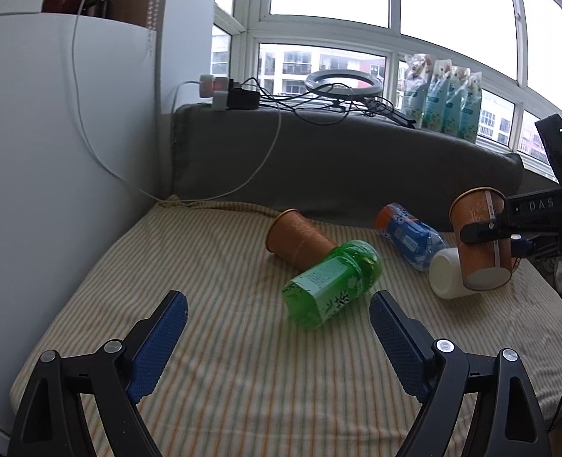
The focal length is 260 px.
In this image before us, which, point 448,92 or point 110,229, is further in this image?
point 448,92

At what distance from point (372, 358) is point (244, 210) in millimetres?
370

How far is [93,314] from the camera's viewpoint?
238 mm

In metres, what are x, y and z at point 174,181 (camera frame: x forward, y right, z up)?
(0.534, -0.238, 0.105)

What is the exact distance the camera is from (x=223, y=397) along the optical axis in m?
0.186

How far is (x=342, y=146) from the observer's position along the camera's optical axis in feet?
1.533

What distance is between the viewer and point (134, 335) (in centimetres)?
7.5

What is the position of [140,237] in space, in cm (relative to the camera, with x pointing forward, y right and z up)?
(39.1, -23.8, -1.6)

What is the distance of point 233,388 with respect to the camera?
0.196m

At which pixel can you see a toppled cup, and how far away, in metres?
[298, 238], 0.330 metres

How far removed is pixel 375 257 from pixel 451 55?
1333 mm

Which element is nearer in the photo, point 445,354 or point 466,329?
point 445,354

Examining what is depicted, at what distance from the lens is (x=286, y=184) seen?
0.510 m

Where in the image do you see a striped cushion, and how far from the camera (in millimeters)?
(241, 363), 221 millimeters

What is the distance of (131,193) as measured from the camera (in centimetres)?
45.3

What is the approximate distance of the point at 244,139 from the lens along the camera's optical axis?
18.95 inches

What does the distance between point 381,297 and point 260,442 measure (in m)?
0.158

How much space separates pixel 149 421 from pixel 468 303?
0.415 metres

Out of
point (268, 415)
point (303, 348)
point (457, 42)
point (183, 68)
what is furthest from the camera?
point (457, 42)
